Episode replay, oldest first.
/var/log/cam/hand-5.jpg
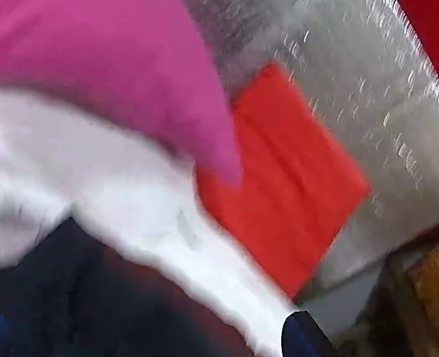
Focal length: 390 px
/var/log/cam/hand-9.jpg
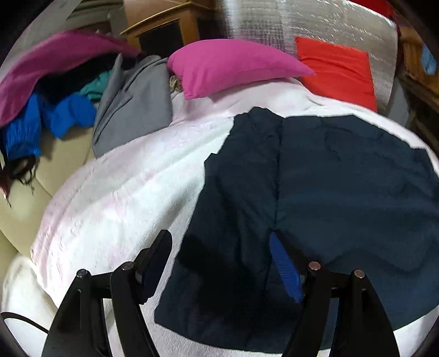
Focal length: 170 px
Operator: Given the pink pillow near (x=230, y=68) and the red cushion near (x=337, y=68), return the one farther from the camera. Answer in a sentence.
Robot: The red cushion is further.
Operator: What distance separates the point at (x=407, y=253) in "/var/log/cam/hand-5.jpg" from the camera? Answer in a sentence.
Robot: I'd say 99.8 cm.
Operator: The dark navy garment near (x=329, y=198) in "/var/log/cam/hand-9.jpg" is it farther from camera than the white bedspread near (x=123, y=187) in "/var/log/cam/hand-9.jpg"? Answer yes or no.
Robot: no
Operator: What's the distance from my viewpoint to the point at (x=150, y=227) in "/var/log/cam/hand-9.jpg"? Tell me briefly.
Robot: Roughly 20.8 cm.
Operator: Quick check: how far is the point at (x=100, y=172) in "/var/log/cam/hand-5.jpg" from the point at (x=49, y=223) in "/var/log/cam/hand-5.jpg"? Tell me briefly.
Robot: About 9.3 cm.
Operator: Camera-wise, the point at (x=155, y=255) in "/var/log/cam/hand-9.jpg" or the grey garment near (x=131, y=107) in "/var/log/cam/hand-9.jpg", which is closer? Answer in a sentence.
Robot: That would be the point at (x=155, y=255) in "/var/log/cam/hand-9.jpg".
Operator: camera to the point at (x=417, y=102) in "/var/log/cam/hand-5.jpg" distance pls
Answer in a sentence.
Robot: It's roughly 86.3 cm from the lens.
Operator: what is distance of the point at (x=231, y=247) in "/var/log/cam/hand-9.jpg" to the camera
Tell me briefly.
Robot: Approximately 12.0 cm.
